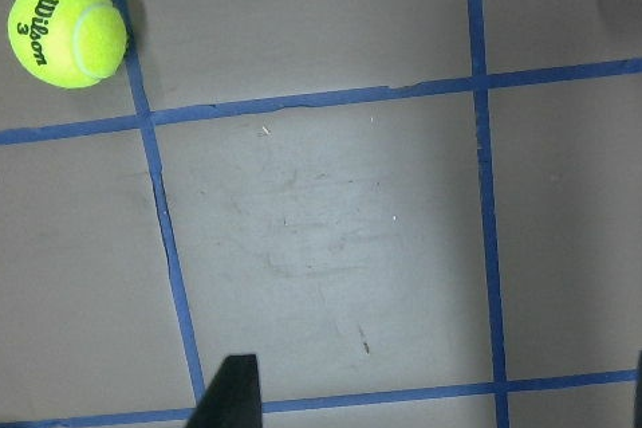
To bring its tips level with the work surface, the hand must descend 303 mm.
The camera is 447 mm above the work surface.
